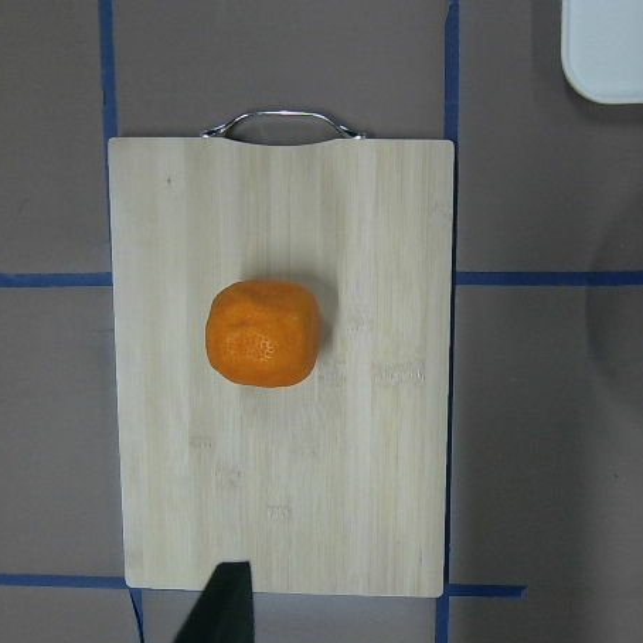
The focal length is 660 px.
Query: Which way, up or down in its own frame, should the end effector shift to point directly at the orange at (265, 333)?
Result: Up
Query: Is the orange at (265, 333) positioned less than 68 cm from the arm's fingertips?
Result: Yes
